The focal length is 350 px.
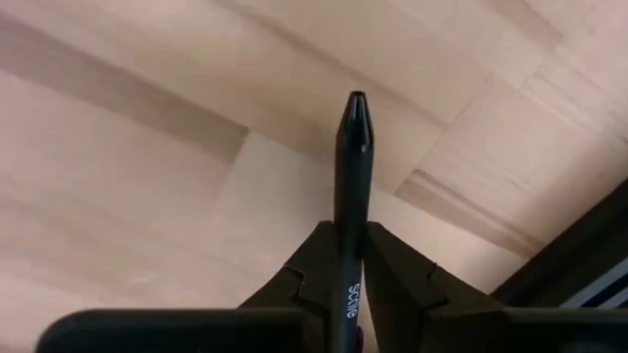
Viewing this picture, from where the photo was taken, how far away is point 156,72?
0.089 meters

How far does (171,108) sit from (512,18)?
92mm

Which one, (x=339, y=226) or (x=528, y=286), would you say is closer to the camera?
(x=339, y=226)

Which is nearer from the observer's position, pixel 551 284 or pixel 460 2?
pixel 460 2

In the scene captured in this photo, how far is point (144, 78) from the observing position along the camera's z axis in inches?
3.53

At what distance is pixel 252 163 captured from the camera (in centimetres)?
10.4

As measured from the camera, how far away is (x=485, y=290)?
0.461 ft

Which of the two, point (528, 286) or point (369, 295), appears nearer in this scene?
point (369, 295)

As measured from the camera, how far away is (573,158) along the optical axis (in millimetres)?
110

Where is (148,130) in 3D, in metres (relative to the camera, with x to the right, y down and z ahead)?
(-0.046, -0.013, 0.097)

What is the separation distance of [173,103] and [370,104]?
0.053 metres

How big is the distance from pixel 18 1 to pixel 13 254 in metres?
0.082

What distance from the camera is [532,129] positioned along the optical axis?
4.09 inches

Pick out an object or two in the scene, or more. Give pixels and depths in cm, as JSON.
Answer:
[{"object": "black pen", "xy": [353, 173], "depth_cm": 8.9}]

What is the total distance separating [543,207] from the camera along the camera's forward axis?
12.0 centimetres

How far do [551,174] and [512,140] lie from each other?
0.022m

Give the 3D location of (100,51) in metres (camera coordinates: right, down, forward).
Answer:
(-0.052, -0.031, 0.086)

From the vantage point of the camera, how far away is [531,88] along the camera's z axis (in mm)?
97
